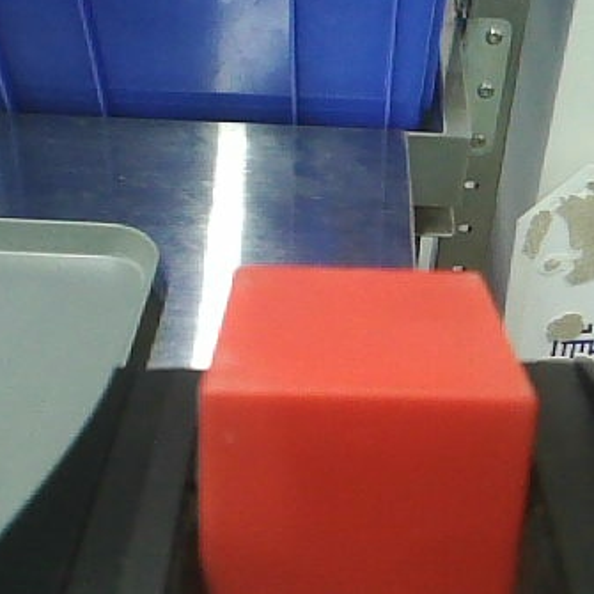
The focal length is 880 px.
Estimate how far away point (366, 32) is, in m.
0.570
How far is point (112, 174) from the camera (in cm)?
55.8
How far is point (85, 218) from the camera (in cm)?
51.7
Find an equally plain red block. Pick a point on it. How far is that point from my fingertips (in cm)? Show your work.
Where the fingertips would meet: at (352, 405), depth ~ 12.0 cm
Equally plain red block: at (362, 463), depth ~ 8.3 cm
Ahead = object depth - fingertip depth = 8.3 - 12.0 = -3.7 cm
Right of the fingertips ~ 0.1 cm
Down from the fingertips ~ -0.4 cm
Total distance = sqrt(ahead**2 + right**2 + down**2) = sqrt((-3.7)**2 + 0.1**2 + (-0.4)**2) = 3.7 cm
